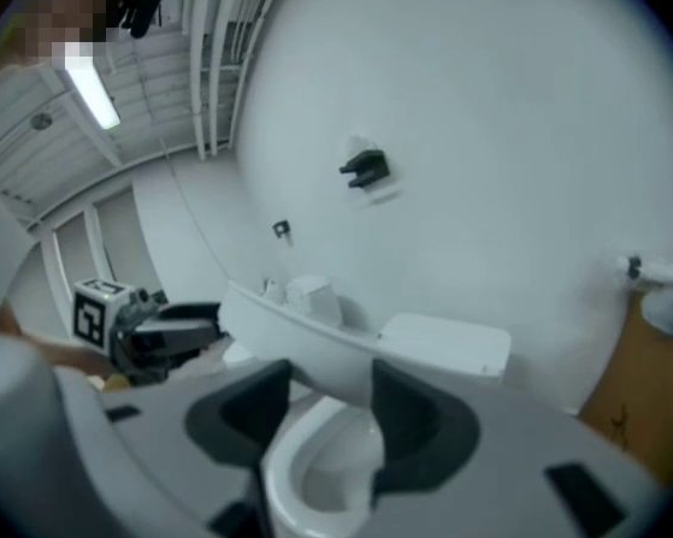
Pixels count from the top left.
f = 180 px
Estimate how far from the lens pixel <217, 151> is.
Answer: 2.08 meters.
Estimate how far from the lens pixel <285, 146> is.
Answer: 1.10 meters.
Estimate how far from the lens pixel <311, 267> is.
Answer: 1.52 meters.
Estimate how far from the lens pixel <188, 187> is.
Answer: 1.95 meters.
Estimate how far from the lens pixel <285, 260> is.
Answer: 2.03 meters.
Estimate how far from the lens pixel <176, 154> is.
Answer: 1.81 meters.
From where this photo was taken, how far away is pixel <222, 282>?
Answer: 2.21 meters.
Between pixel <176, 154> and pixel <285, 260>, what's the distance?
Answer: 2.33 meters.
